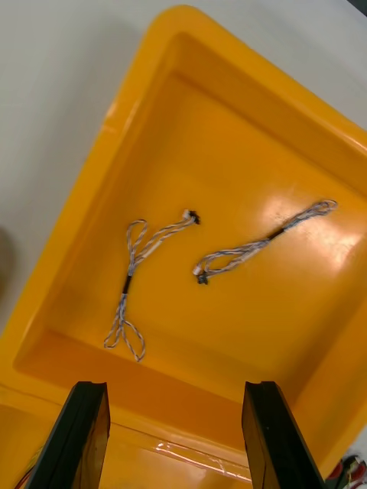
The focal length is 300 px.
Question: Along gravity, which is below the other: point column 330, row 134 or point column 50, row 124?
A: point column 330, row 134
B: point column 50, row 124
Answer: B

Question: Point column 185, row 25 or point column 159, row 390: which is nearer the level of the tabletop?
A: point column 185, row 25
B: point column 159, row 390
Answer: B

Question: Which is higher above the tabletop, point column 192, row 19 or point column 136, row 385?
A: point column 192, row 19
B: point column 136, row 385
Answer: A

